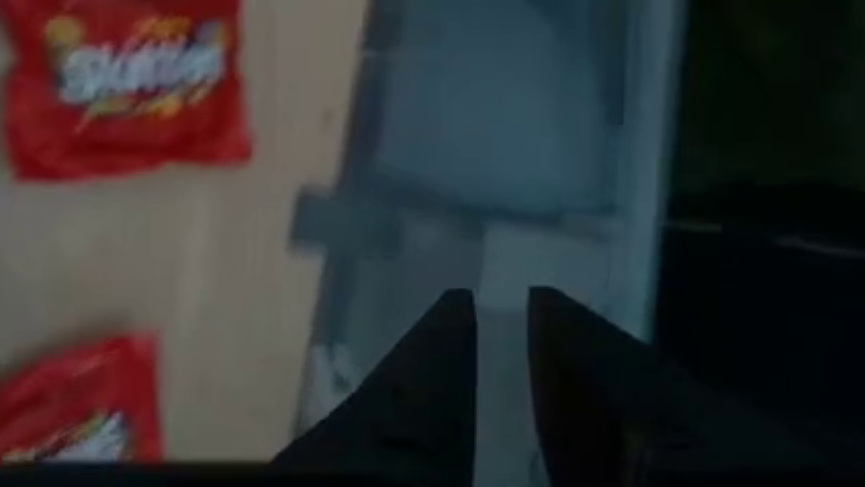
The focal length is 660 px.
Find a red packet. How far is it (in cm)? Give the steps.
Position in the image: (125, 93)
Opposite edges: (12, 71), (241, 58)
Span in pixels = √((241 - 12)² + (71 - 58)²) = 229 px
Real span ≈ 7.2 cm
Depth = focal length × real span / span in pixels = 660 × 7.2 / 229 = 20.8 cm
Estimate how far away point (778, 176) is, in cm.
62.2
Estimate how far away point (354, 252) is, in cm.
30.8
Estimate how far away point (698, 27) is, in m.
0.594
